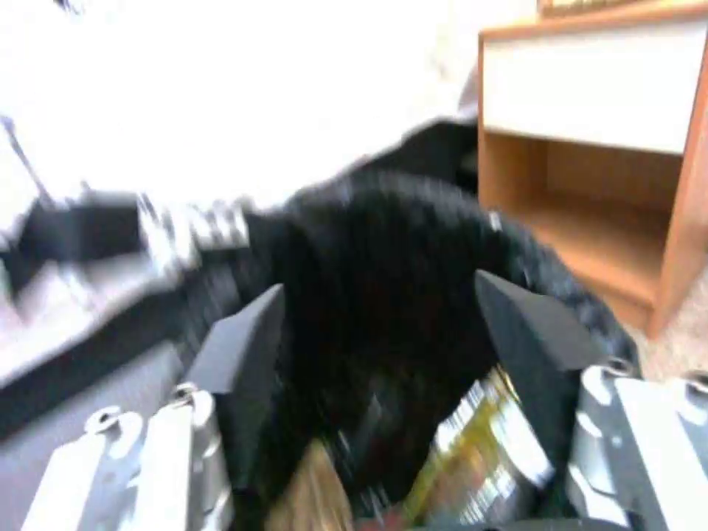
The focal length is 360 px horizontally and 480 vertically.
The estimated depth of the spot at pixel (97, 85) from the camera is 17.4 in.
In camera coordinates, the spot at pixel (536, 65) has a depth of 27.3 in.
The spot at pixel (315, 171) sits 25.2 in from the camera.
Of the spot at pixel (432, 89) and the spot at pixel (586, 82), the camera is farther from the spot at pixel (432, 89).
